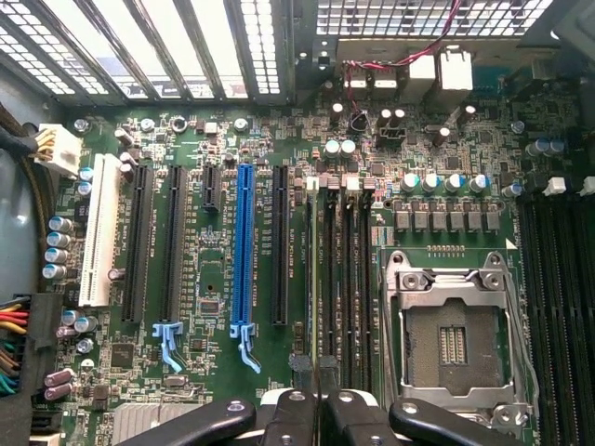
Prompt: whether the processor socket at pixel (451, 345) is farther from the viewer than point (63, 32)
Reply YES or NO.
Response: YES

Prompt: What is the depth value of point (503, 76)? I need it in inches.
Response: about 8.9 inches

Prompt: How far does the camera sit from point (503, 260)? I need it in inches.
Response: about 8.3 inches

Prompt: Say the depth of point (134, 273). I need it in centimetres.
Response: about 20.5 centimetres

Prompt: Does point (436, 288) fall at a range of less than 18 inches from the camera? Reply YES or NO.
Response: YES

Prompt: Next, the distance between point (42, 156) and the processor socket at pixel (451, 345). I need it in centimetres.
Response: about 24.6 centimetres

